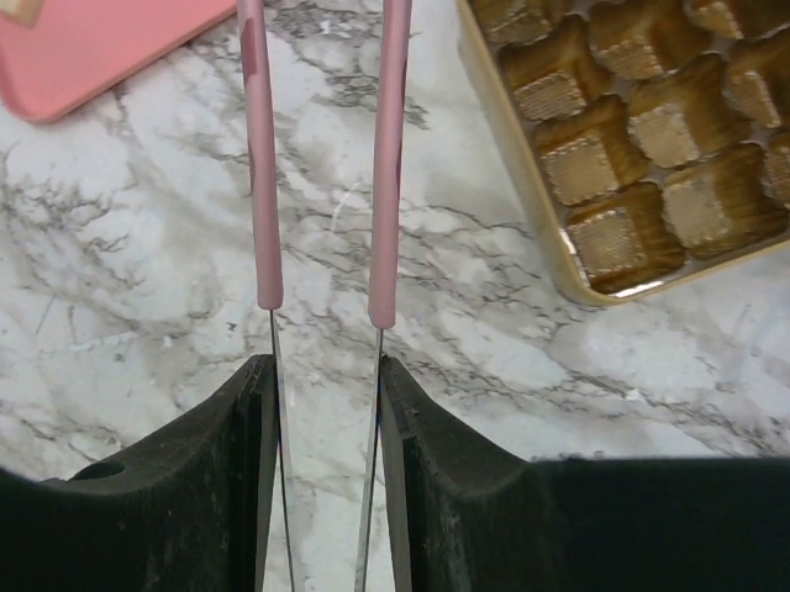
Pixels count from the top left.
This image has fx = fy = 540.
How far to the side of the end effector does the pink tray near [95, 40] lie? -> Around 6.6 in left.
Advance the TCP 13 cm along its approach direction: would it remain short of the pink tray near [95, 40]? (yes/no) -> Yes
